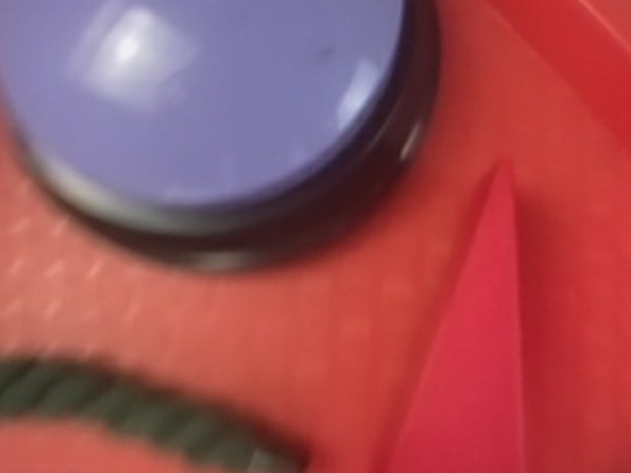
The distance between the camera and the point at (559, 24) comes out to 0.137 meters.
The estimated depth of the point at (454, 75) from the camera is 0.147 meters.
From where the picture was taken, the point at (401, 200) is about 0.144 meters away.
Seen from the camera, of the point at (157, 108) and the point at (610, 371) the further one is the point at (610, 371).
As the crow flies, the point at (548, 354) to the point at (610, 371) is 0.013 meters.
